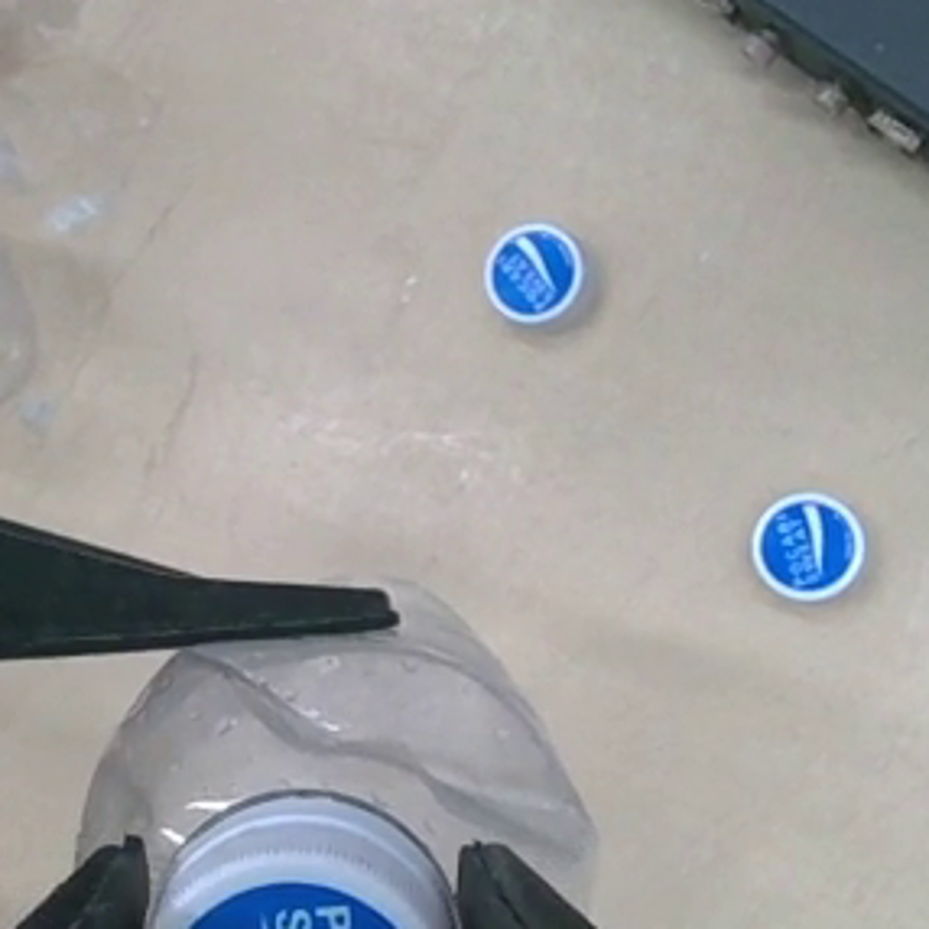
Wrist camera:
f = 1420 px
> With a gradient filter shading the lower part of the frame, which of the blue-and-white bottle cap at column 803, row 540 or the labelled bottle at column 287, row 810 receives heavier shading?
The labelled bottle.
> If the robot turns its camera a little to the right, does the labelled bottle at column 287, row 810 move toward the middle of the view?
No.
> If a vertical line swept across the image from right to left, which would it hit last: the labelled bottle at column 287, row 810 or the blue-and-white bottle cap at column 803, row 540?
The labelled bottle.
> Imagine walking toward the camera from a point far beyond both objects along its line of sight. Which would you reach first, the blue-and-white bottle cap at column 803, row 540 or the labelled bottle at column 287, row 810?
The blue-and-white bottle cap.
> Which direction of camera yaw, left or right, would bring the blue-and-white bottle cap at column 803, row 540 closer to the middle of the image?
Right.
